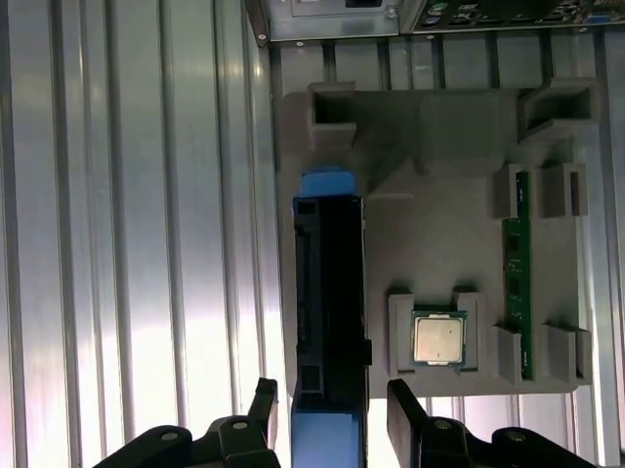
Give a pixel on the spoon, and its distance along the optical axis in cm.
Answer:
I don't see the spoon anywhere in the frame.
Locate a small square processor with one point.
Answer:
(437, 338)
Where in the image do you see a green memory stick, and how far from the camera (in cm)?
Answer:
(516, 274), 26cm
